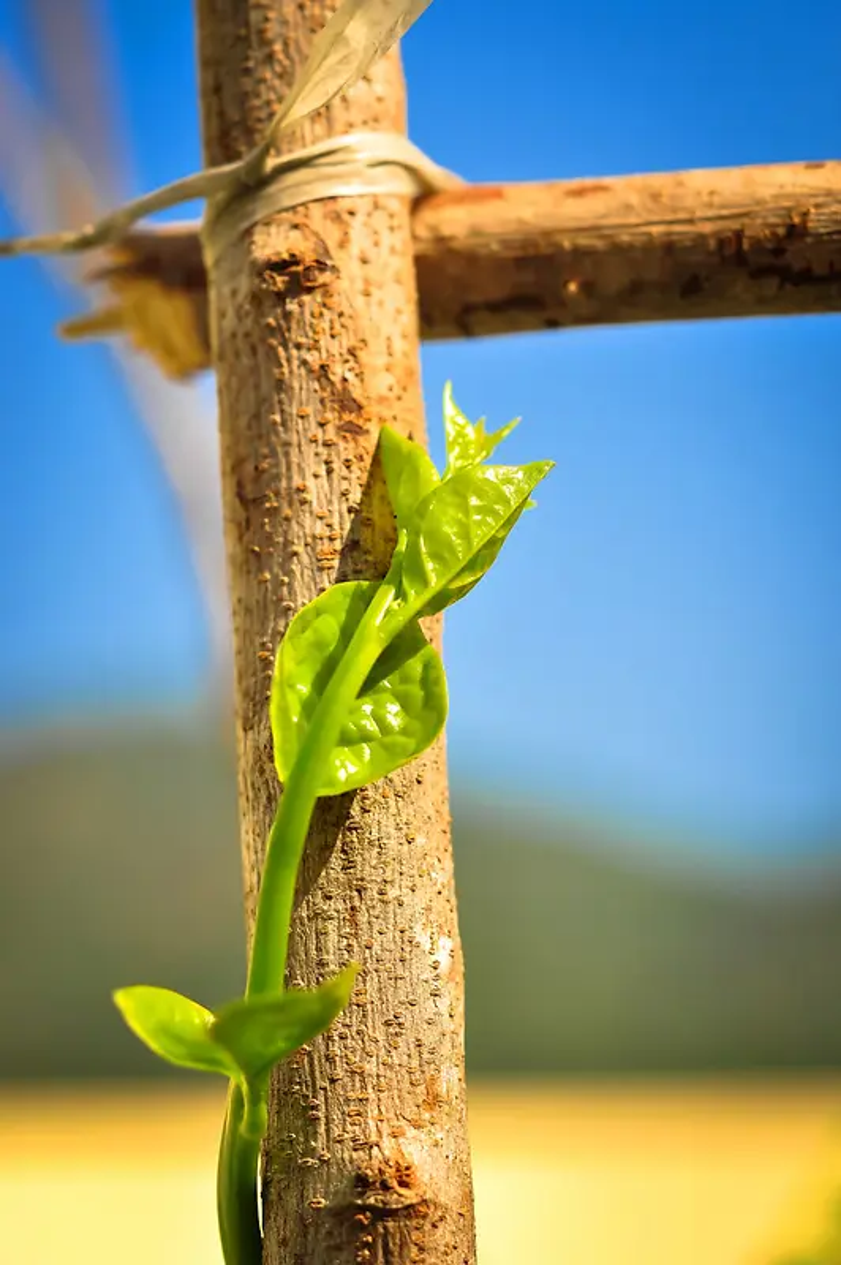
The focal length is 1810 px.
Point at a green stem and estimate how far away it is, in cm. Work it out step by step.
Position in the image: (309, 794)
Opposite edges: (245, 993), (400, 541)
Size in pixels = √((400 - 245)² + (993 - 541)²) = 478 px
Physical size ≈ 6.9 cm
Depth = focal length · physical size / size in pixels = 1810 · 6.9 / 478 = 26.1 cm
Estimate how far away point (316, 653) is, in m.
0.271
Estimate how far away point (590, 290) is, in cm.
32.4
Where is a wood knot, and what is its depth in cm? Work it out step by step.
Position in the image: (296, 274)
Opposite edges: (260, 277), (337, 271)
Size in pixels = √((337 - 260)² + (277 - 271)²) = 77 px
Physical size ≈ 1.3 cm
Depth = focal length · physical size / size in pixels = 1810 · 1.3 / 77 = 30.6 cm
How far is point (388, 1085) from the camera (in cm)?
26.4
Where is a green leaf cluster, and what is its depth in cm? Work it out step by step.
Position in the image: (422, 587)
Opposite edges: (321, 792), (511, 422)
Size in pixels = √((511 - 321)² + (792 - 422)²) = 416 px
Physical size ≈ 6.2 cm
Depth = focal length · physical size / size in pixels = 1810 · 6.2 / 416 = 27.0 cm
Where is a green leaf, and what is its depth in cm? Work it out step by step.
Position in the image: (378, 702)
Opposite edges: (315, 600), (391, 772)
Size in pixels = √((391 - 315)² + (772 - 600)²) = 188 px
Physical size ≈ 2.8 cm
Depth = focal length · physical size / size in pixels = 1810 · 2.8 / 188 = 27.0 cm
